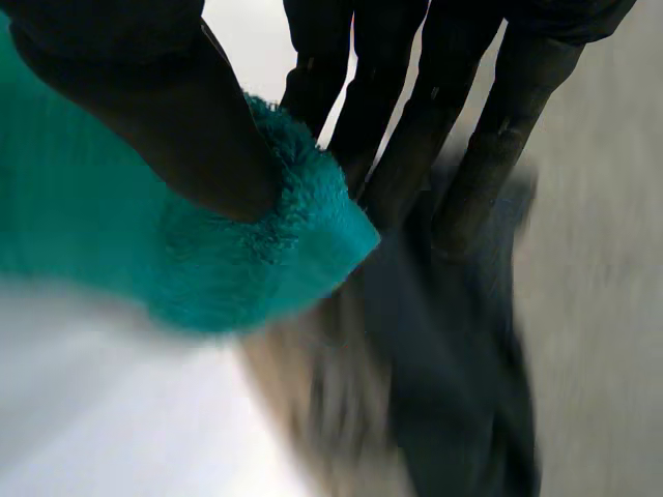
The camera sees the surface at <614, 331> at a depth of 61.4 centimetres.
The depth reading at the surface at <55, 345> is 17.2 centimetres.
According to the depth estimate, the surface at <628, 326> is 60.3 centimetres from the camera.
